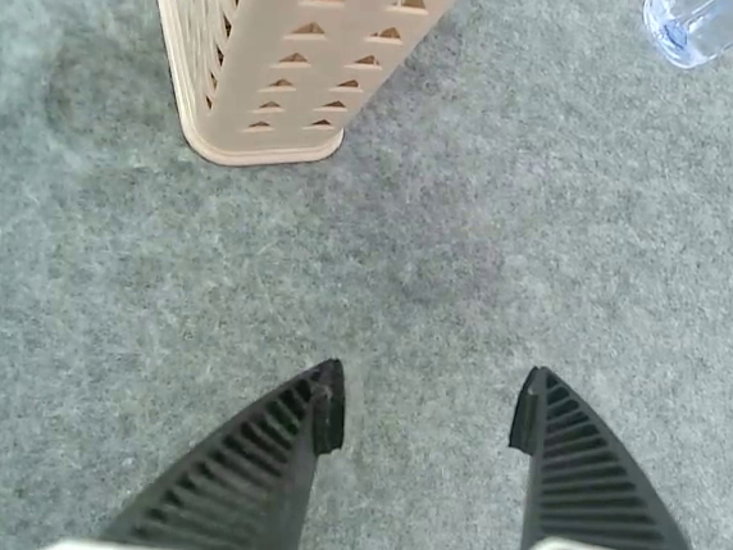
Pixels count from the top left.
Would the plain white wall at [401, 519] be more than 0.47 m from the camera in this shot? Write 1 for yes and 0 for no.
I don't see a plain white wall.
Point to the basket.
[295, 60]
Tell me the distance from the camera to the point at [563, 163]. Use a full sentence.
The camera's distance to the point at [563, 163] comes out to 0.328 m.
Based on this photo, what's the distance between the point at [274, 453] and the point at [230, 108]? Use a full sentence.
The segment joining the point at [274, 453] and the point at [230, 108] has a length of 0.150 m.
